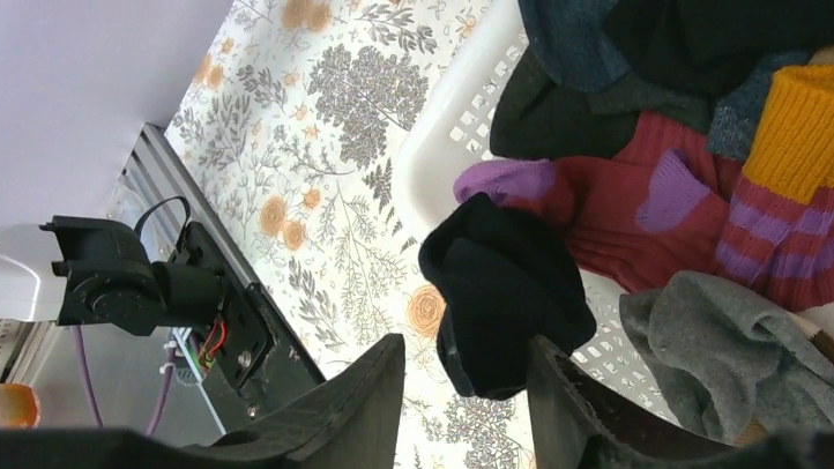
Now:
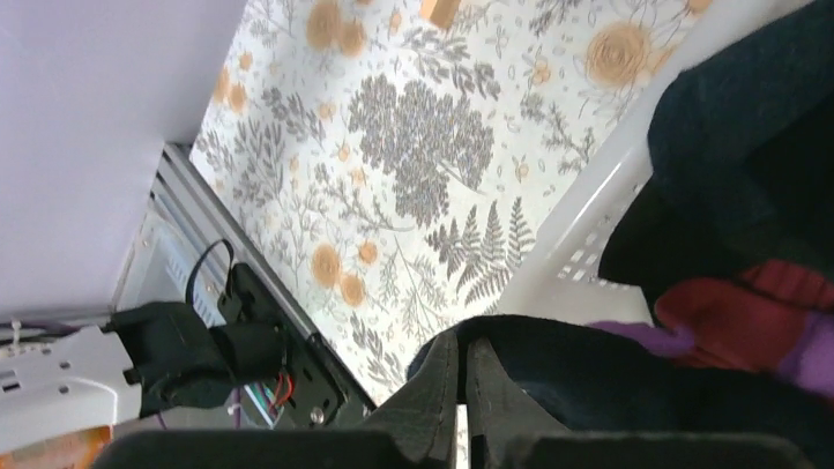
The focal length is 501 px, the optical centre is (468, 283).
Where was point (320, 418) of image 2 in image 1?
[247, 362]
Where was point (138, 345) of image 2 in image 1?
[73, 246]
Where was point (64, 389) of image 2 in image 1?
out of view
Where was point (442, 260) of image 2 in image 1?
[376, 196]
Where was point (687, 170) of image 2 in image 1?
[553, 31]
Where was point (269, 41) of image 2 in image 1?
[250, 26]
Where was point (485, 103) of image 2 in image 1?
[423, 57]
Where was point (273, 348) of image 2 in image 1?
[211, 293]
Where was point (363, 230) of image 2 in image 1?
[309, 178]
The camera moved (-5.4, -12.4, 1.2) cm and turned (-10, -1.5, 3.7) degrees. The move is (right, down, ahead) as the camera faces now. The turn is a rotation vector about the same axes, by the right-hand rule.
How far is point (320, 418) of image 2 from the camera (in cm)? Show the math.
Same point in image 1: (247, 362)
Lens distortion: small
Without the rotation = (247, 362) rotated by (10, 1.5, -3.7) degrees = (268, 287)
Parallax in y = 287 - 418 = -131 px
Pixels from centre = 287 - 283 = 4 px
Depth = (focal length · move down - pixels from centre · move ahead) / parallax = (501 · (-12.4) - 4 · 1.2) / (-131) = (-6212.4 - 4.8) / (-131) = -6217.2 / (-131) = 47.5 cm
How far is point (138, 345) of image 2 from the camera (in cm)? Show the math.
Same point in image 1: (73, 246)
Lens distortion: small
Without the rotation = (73, 246) rotated by (10, 1.5, -3.7) degrees = (80, 183)
Parallax in y = 183 - 345 = -162 px
Pixels from centre = 183 - 283 = -100 px
Depth = (focal length · move down - pixels from centre · move ahead) / parallax = (501 · (-12.4) - (-100) · 1.2) / (-162) = (-6212.4 - (-120)) / (-162) = -6092.4 / (-162) = 37.6 cm
